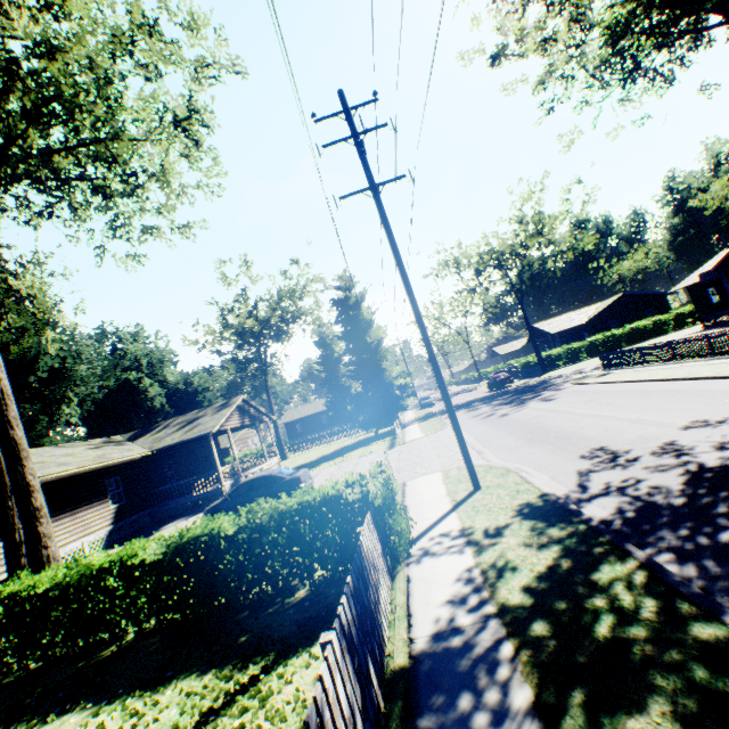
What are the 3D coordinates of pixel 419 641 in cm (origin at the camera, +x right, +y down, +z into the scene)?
(68, 344, 452)

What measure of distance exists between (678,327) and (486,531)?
51864 millimetres

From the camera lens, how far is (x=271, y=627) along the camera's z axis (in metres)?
6.19

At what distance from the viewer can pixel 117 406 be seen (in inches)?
2003

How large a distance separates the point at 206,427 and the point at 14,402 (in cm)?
1325

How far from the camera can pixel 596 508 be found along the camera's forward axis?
6.67m

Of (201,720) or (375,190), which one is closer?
(201,720)

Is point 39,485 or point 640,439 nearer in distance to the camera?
point 640,439

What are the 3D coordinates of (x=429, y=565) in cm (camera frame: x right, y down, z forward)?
(114, 349, 633)

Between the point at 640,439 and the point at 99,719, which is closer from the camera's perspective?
the point at 99,719

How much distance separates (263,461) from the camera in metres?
32.8

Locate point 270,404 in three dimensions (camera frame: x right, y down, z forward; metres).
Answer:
(-10.63, 4.57, 41.22)

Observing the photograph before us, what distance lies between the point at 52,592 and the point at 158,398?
50171mm

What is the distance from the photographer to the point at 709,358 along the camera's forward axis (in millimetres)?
17594

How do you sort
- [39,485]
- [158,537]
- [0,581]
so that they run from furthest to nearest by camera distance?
[0,581] > [39,485] > [158,537]

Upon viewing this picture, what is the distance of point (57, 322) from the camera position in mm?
26297

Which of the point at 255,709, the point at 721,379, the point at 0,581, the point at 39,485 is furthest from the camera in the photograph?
the point at 0,581

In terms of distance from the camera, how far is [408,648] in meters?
4.46

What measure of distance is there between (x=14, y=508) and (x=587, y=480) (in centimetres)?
1876

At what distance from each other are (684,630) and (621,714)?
3.87 ft

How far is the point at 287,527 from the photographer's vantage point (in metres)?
6.84

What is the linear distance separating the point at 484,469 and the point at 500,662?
7555mm

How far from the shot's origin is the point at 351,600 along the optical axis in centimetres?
388
